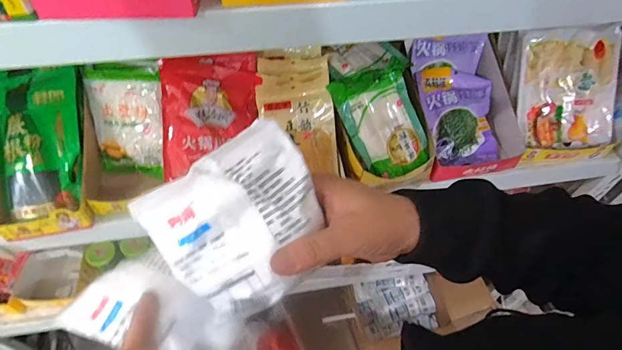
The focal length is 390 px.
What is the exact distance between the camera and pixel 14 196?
664mm

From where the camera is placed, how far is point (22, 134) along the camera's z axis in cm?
66.6

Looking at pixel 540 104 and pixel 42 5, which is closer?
pixel 42 5

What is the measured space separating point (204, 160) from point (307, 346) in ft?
3.999

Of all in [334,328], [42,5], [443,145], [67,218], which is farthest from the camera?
[334,328]

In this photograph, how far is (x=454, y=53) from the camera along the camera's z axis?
0.849m

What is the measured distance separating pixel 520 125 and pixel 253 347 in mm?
970

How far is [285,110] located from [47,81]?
435mm

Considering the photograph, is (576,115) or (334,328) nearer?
(576,115)

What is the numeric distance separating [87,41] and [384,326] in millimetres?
1329

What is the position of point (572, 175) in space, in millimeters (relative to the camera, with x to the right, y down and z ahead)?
(619, 1, 917)

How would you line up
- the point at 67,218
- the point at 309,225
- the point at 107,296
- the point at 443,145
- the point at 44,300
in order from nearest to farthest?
the point at 309,225, the point at 107,296, the point at 67,218, the point at 443,145, the point at 44,300

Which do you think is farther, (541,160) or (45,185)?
(541,160)

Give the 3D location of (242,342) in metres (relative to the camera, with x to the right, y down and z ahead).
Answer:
(-0.210, 0.514, 1.189)

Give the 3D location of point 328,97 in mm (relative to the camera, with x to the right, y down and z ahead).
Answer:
(29, -133, 667)

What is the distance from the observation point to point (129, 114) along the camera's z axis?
2.359 ft

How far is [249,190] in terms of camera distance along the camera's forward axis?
26.5cm

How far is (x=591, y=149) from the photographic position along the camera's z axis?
2.702ft

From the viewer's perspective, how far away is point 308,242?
0.268 m

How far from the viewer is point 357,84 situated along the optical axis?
2.145ft

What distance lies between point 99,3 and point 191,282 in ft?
0.989

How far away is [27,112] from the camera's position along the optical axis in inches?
26.24

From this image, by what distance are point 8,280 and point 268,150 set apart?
109.2 centimetres
